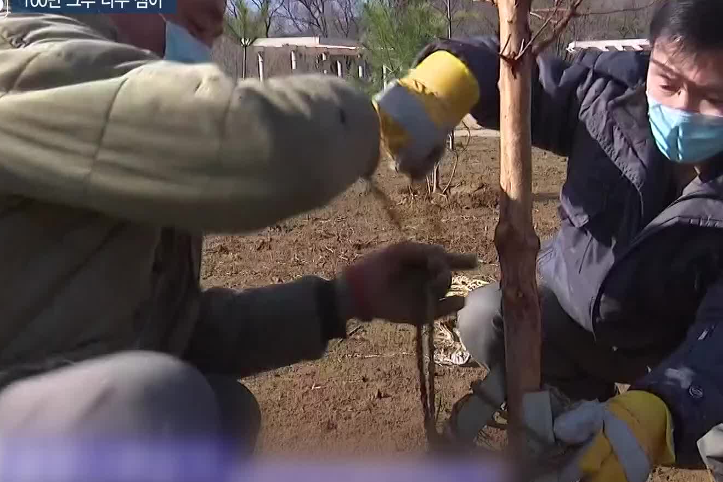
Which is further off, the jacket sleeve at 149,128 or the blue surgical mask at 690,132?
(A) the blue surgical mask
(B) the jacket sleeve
(A)
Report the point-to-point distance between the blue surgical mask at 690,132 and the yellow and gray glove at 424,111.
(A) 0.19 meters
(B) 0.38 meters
(B)
